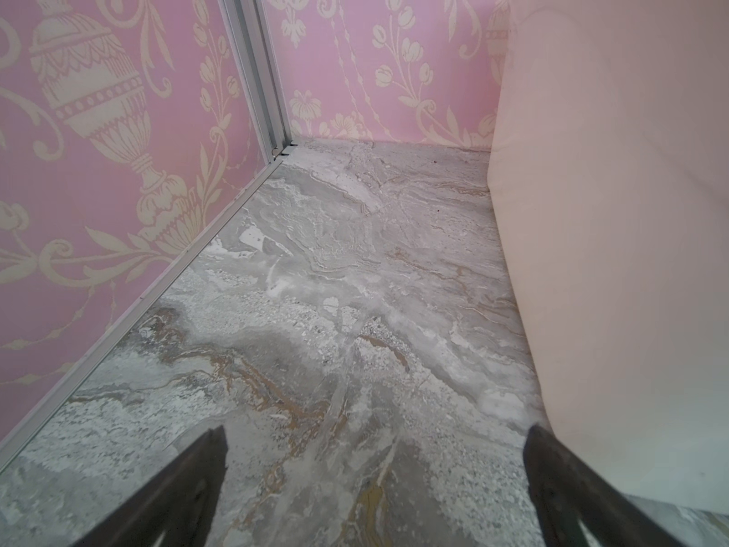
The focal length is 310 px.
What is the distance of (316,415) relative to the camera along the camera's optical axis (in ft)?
0.565

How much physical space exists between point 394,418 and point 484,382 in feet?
0.183

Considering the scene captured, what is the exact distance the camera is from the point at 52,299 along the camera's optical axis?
0.241 m

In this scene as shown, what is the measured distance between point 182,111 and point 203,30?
92 mm

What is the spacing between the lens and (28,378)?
0.232 meters

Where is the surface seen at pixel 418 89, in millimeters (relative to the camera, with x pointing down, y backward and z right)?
(-220, -387, 69)

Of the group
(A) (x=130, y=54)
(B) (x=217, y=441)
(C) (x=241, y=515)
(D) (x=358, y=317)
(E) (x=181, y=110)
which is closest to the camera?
(B) (x=217, y=441)

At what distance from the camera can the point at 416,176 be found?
338 mm

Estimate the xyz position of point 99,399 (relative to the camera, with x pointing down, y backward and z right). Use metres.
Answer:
(0.070, -0.188, -0.157)

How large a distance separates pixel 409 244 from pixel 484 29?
255mm

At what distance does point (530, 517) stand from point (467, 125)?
39.2cm

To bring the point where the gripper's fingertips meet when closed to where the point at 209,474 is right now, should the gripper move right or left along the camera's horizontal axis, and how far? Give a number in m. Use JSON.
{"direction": "left", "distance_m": 0.047}

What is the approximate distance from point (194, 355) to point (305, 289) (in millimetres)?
82

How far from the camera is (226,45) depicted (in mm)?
369

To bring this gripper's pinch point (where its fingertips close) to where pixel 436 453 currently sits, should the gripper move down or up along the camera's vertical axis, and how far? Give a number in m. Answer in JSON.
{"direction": "down", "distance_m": 0.036}

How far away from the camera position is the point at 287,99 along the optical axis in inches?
17.47

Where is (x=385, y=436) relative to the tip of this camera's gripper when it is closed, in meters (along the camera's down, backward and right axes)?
(0.031, -0.066, 0.008)

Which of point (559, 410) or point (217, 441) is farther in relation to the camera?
point (559, 410)

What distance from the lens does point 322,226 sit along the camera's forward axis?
28.8 centimetres

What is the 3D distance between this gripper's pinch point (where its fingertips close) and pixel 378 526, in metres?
0.070

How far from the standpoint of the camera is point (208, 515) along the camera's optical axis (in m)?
0.089

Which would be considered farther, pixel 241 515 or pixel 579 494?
pixel 241 515

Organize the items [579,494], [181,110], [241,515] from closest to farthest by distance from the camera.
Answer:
[579,494] → [241,515] → [181,110]

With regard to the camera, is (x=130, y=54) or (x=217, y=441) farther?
(x=130, y=54)

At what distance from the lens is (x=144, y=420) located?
17.8 cm

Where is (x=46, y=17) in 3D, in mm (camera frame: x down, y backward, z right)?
(-163, -213, -216)

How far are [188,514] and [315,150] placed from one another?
376 millimetres
